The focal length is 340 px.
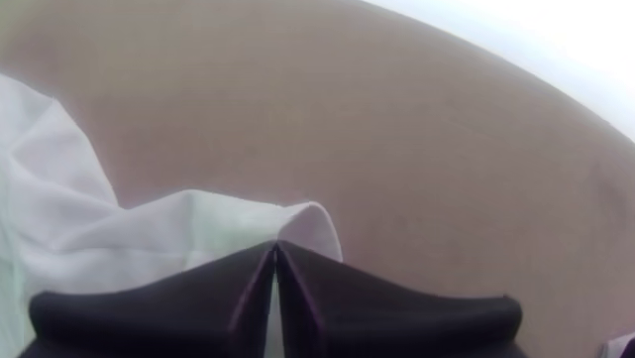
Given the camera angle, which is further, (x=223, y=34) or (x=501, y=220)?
(x=223, y=34)

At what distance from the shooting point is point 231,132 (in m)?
0.162

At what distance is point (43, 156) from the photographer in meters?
0.144

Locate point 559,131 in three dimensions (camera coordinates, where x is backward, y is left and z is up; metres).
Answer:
(-0.143, -0.127, 0.022)

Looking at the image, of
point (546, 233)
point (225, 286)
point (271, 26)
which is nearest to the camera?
point (225, 286)

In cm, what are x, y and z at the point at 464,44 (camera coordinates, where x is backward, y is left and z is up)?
(-15.8, -7.9, 6.9)

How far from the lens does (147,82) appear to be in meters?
0.176

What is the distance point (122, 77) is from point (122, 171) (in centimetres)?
6.2

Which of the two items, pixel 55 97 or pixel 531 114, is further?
pixel 55 97

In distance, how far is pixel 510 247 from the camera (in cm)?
13.6

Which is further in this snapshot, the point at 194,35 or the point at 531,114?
the point at 194,35

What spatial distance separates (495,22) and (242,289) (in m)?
0.188

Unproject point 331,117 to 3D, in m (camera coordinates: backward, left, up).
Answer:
(-0.158, -0.007, 0.029)

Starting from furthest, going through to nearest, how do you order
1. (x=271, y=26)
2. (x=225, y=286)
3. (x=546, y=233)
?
(x=271, y=26) > (x=546, y=233) > (x=225, y=286)

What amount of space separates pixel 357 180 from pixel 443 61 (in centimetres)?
7.6

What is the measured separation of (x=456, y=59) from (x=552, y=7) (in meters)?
0.091

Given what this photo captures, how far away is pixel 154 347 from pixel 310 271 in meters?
0.040

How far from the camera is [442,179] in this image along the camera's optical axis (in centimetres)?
14.6

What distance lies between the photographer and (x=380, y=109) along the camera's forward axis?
0.156m

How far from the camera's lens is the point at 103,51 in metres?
0.188

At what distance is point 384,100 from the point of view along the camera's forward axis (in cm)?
15.7

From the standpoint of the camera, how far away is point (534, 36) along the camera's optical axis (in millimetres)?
156
